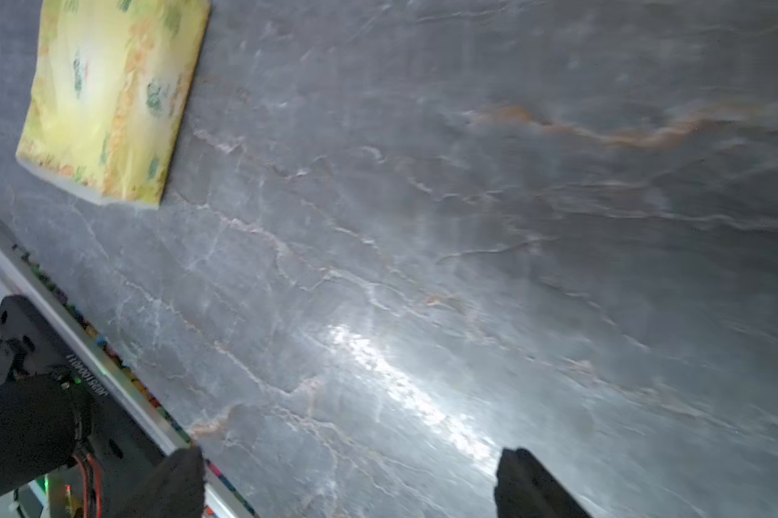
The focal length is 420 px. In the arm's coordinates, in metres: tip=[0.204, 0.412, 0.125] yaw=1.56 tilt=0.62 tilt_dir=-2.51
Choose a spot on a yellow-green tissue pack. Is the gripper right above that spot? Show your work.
Yellow-green tissue pack: at (125, 15)
Spot straight below the gripper: (448, 364)
Error right in the picture ≈ -0.161 m
Error up in the picture ≈ 0.165 m
Picture right, in the arm's axes = (cos(yaw), sin(yaw)) = (cos(1.56), sin(1.56)) = (0.011, 1.000)
Picture up, in the arm's axes = (-sin(yaw), cos(yaw)) = (-1.000, 0.011)
Move = error right × picture right + error up × picture up = -0.161 × (0.011, 1.000) + 0.165 × (-1.000, 0.011) = (-0.167, -0.159) m
Goal = tip + move = (0.204, 0.412) + (-0.167, -0.159) = (0.037, 0.253) m
Distance to move = √((-0.167)² + (-0.159)²) = 0.231 m
Lined up (within 0.02 m)? 0.231 ≥ 0.02, so no
